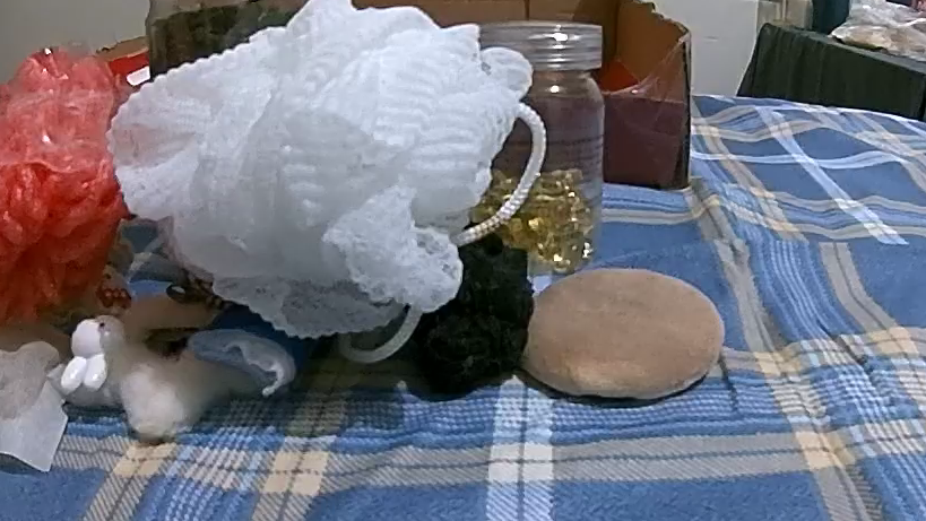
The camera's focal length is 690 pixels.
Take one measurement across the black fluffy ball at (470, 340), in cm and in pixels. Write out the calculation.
True size ≈ 4.0 cm
Edge pixels: (443, 392), (520, 250)
Apparent size = √((520 − 443)² + (392 − 250)²) = 162 px
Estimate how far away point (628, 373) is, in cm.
15.8
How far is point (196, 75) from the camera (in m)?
0.12
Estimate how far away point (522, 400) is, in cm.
15.9
